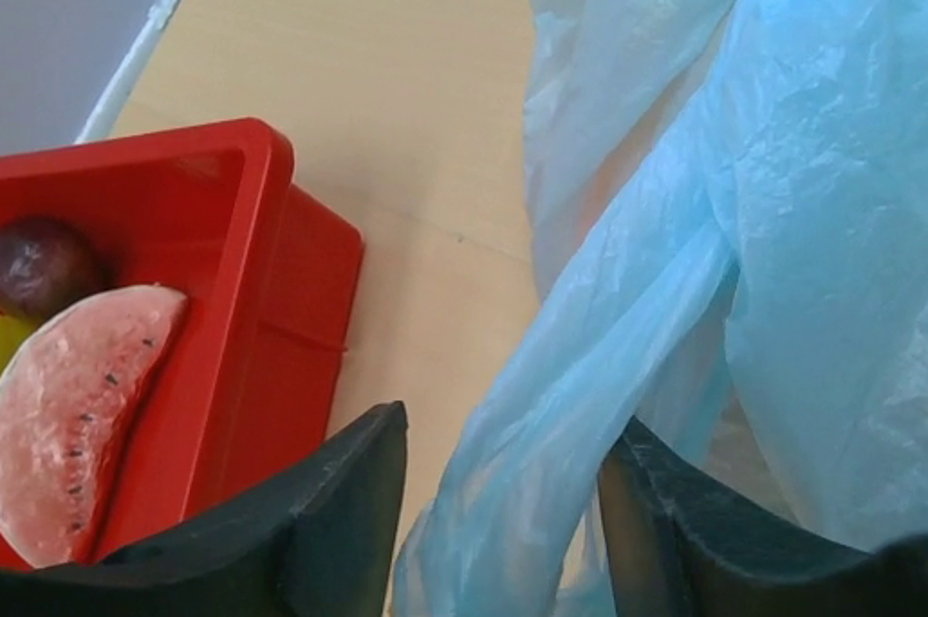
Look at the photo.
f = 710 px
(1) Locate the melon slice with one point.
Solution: (x=69, y=419)
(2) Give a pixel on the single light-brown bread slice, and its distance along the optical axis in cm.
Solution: not found
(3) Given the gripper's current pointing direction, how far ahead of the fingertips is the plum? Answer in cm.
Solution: 17.6
